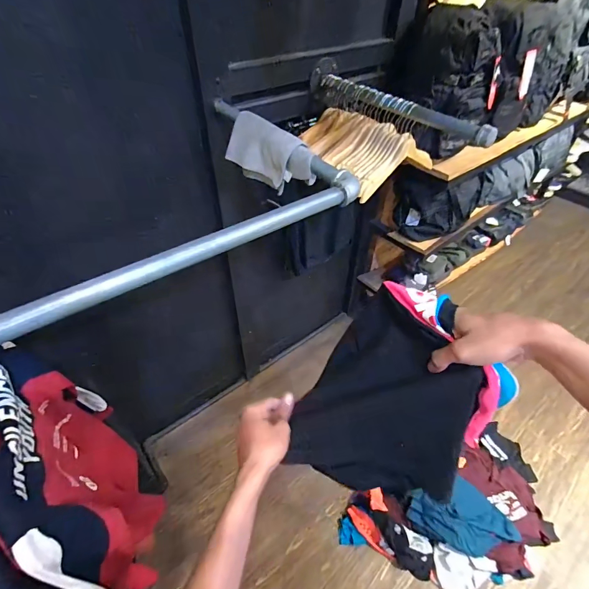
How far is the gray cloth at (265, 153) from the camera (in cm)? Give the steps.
Opposite edges: (230, 134), (315, 181)
Real span ≈ 19.9 cm
Span in pixels = √((315 - 230)² + (181 - 134)²) = 97 px
Focal length ≈ 350 px
Distance from the camera = focal length · real span / span in pixels = 350 · 19.9 / 97 = 71.8 cm
